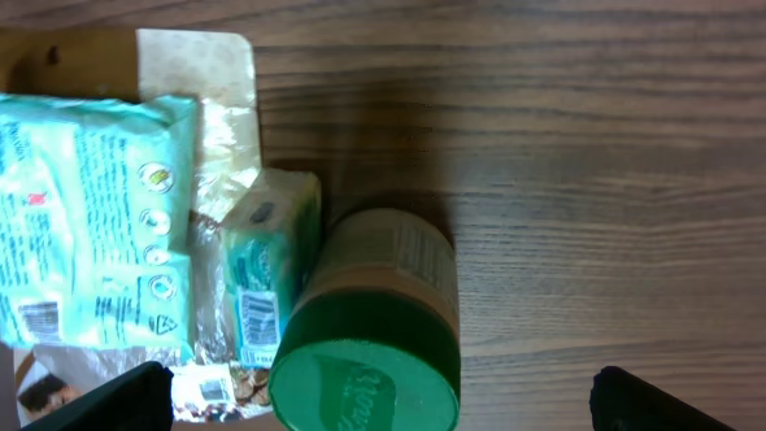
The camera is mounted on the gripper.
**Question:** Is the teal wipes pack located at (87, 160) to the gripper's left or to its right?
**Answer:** Left.

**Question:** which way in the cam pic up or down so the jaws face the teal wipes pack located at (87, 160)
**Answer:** Up.

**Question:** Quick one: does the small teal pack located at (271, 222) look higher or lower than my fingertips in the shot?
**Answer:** Higher.

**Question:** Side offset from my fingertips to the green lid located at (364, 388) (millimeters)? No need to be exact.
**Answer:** 9 mm to the left.

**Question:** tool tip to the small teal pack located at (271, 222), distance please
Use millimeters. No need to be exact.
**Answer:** Roughly 80 mm.

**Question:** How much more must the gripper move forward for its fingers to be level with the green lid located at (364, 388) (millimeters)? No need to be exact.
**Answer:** Roughly 32 mm.

